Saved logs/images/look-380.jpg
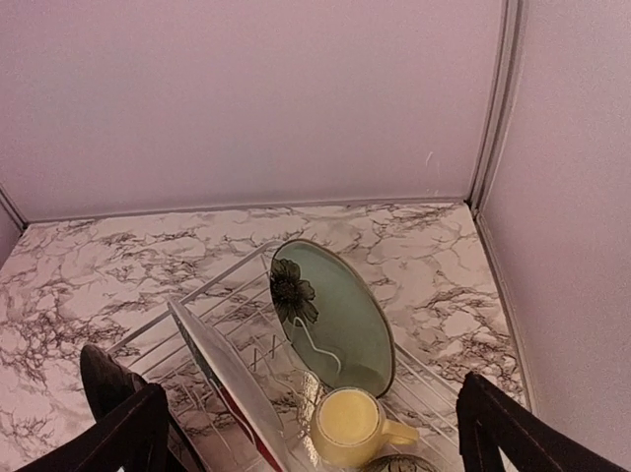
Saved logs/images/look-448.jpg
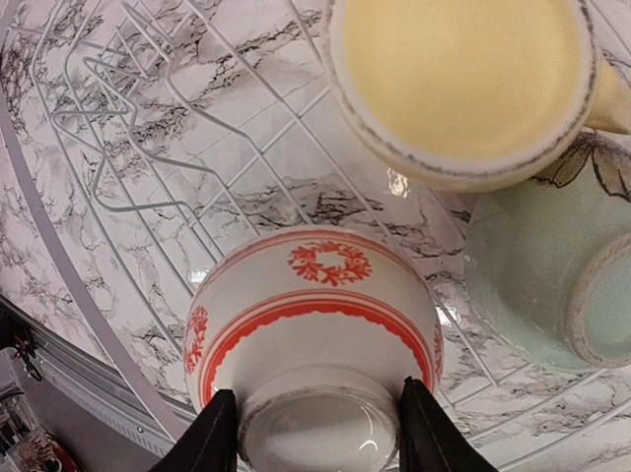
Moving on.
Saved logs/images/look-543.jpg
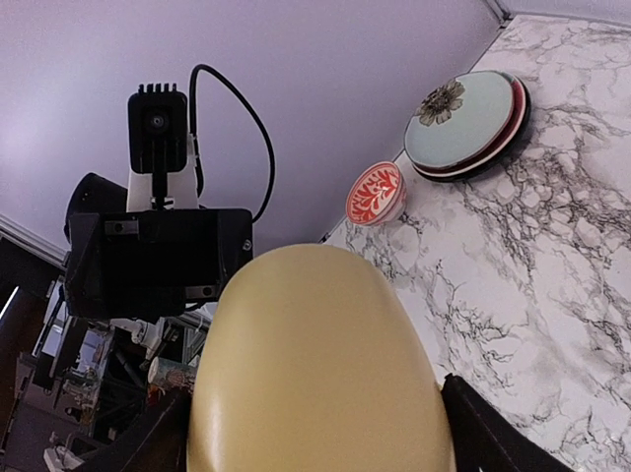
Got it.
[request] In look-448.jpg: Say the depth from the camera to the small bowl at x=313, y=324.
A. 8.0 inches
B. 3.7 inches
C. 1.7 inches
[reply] B
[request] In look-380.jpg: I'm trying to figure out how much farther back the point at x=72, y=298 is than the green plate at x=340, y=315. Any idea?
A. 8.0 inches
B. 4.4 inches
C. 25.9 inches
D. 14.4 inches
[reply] A
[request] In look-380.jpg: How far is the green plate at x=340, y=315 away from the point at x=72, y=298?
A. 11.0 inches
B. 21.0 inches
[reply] B
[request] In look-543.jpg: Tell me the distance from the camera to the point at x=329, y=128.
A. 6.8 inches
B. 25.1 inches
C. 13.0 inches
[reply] B
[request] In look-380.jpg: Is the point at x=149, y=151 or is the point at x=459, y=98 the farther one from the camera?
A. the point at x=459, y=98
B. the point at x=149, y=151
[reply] B
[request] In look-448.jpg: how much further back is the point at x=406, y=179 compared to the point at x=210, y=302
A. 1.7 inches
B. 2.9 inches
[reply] B
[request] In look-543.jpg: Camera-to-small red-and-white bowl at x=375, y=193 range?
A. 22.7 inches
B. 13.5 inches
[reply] A
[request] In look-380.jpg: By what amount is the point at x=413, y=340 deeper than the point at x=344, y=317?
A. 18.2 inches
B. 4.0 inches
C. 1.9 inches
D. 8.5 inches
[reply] B
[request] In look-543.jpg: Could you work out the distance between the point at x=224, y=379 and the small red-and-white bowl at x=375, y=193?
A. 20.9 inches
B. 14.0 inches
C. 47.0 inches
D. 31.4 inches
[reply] A
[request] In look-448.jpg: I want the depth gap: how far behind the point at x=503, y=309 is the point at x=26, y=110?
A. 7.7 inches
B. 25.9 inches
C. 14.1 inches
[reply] A
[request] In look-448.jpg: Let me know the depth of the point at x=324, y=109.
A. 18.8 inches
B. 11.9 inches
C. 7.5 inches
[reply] C
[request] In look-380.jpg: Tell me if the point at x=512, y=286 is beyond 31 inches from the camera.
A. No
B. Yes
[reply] A
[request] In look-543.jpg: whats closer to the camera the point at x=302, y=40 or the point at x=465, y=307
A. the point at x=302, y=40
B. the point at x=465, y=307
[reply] B
